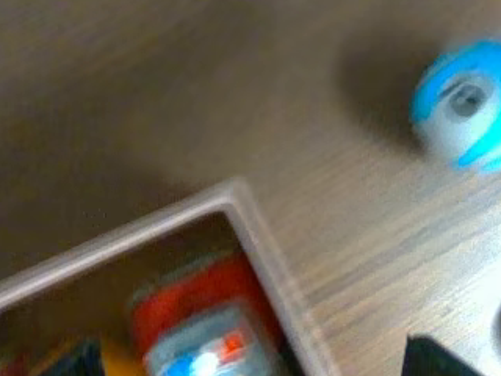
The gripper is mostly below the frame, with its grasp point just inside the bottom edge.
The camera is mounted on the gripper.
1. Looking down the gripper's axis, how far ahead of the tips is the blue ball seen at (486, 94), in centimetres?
Around 13.4 centimetres
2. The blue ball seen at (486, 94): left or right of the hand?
Right
